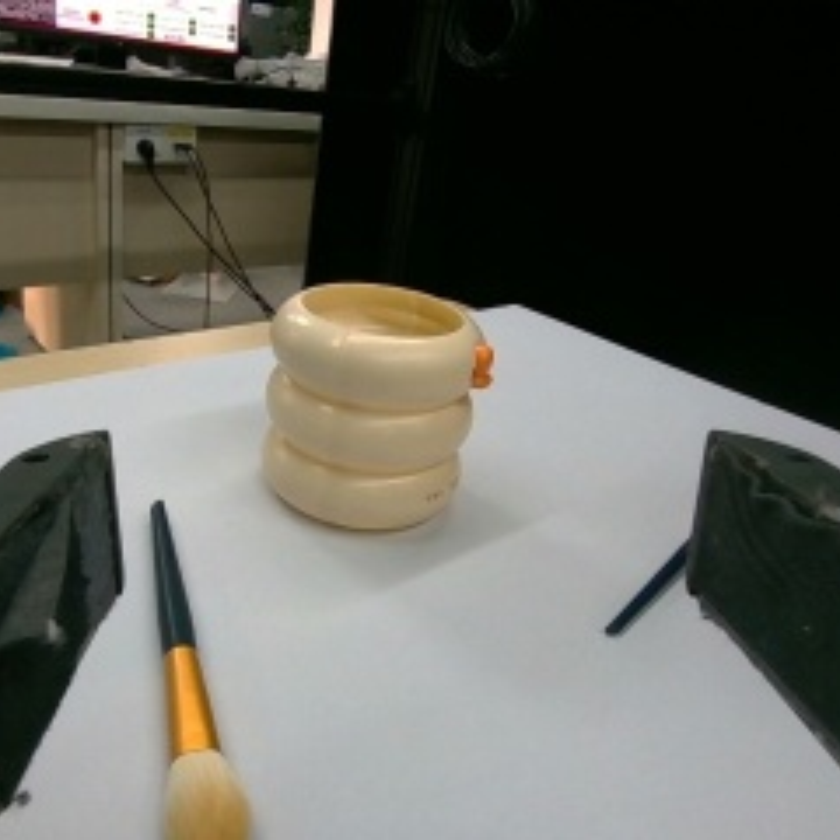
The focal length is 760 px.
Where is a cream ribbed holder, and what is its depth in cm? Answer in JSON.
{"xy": [386, 358], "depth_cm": 32.5}
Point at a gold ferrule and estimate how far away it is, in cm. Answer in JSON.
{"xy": [194, 733], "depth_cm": 24.2}
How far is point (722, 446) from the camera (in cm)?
9.1
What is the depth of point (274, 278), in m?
2.03
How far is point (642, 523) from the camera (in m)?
0.41
